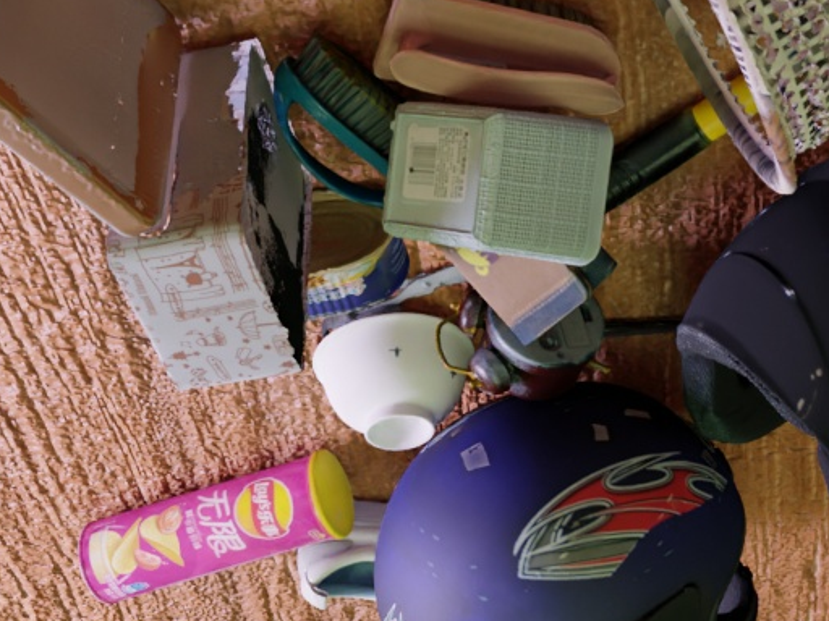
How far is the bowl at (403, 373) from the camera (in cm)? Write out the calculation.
Edges: (312, 357), (471, 357)
True span parallel to the image plane ~ 11.5 cm
Span in the image = 471 - 312 = 159 px
Focal length ~ 1490 px
Depth = focal length * true span / span in the image = 1490 * 11.5 / 159 = 107.8 cm
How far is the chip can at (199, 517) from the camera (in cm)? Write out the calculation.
Edges: (82, 573), (350, 487)
True span parallel to the image plane ~ 22.3 cm
Span in the image = sqrt((350 - 82)**2 + (573 - 487)**2) = 281 px
Depth = focal length * true span / span in the image = 1490 * 22.3 / 281 = 118.2 cm
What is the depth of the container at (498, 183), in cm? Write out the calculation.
Edges: (388, 168), (607, 196)
True span parallel to the image plane ~ 12.9 cm
Span in the image = sqrt((607 - 388)**2 + (196 - 168)**2) = 221 px
Depth = focal length * true span / span in the image = 1490 * 12.9 / 221 = 87.0 cm
